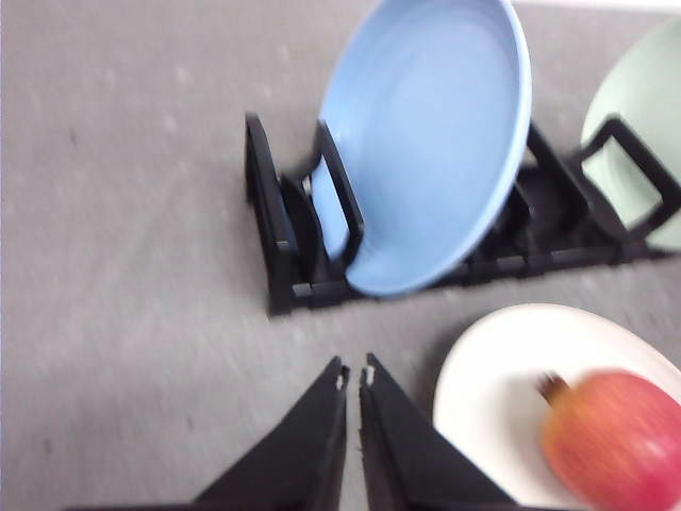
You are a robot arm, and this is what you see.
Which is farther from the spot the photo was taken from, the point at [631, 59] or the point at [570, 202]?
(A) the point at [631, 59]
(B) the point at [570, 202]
A
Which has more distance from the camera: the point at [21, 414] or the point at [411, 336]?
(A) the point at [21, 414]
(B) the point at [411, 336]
B
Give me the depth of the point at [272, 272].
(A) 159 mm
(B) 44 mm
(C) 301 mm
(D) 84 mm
C
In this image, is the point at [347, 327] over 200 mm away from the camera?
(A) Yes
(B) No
A
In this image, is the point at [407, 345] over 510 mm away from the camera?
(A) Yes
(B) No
B
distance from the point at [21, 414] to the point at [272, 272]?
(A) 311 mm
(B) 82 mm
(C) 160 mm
C
